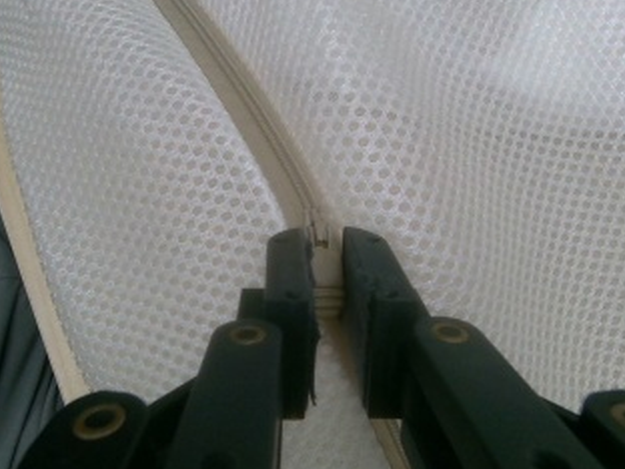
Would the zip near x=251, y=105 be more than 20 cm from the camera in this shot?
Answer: No.
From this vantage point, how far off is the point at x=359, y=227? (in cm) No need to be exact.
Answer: 11 cm, roughly.
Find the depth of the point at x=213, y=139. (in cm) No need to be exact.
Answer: Around 11 cm.
